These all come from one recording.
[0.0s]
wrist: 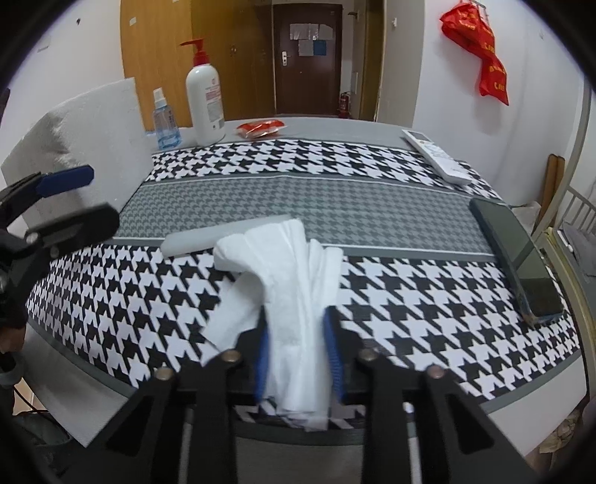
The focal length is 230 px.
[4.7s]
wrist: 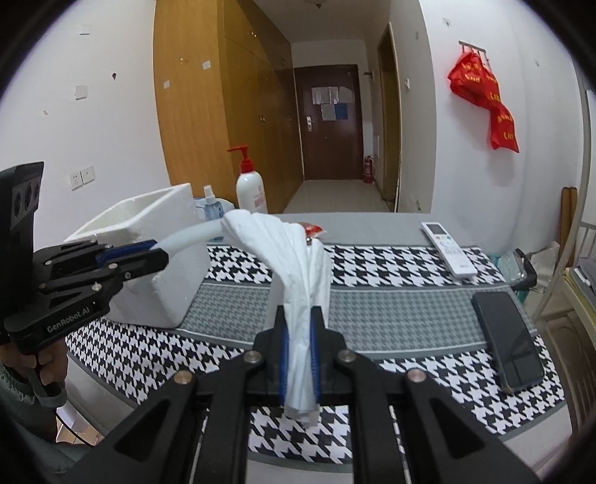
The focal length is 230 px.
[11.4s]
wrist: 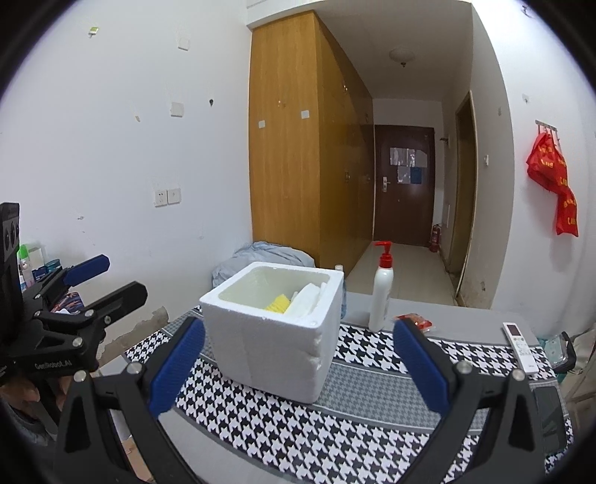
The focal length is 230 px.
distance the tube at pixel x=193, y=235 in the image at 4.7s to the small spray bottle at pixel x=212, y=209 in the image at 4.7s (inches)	12
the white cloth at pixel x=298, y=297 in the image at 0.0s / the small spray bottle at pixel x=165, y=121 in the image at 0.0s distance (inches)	17
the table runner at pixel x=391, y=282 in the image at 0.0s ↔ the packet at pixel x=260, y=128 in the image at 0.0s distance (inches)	12
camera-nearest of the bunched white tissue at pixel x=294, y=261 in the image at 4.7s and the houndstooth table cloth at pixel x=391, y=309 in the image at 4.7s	bunched white tissue
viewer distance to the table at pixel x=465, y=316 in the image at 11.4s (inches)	18
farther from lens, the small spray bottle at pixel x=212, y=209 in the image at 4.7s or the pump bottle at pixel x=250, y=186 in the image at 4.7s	small spray bottle
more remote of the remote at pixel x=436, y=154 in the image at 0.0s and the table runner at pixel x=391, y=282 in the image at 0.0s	remote
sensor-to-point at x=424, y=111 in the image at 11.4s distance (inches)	111
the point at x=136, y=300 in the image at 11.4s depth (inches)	5
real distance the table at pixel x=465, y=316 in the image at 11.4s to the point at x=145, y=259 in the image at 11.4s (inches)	55
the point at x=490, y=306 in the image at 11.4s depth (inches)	42
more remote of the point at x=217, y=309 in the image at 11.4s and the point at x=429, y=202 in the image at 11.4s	point at x=429, y=202 in the image at 11.4s
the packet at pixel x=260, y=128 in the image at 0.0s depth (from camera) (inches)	13
